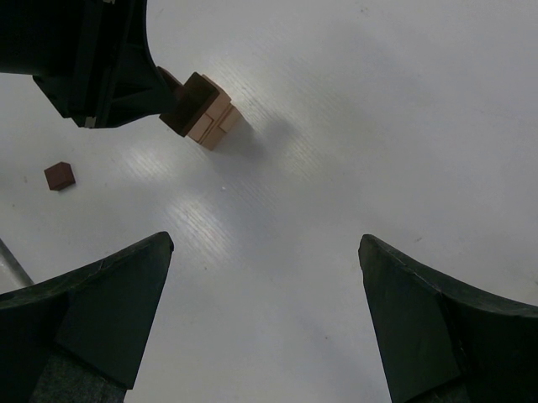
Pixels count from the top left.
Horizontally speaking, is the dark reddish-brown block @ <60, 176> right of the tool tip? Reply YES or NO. NO.
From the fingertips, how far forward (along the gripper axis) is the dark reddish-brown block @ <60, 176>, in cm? ~21.9 cm.
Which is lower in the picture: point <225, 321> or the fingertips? Point <225, 321>.
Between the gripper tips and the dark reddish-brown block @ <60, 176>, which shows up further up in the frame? The dark reddish-brown block @ <60, 176>.
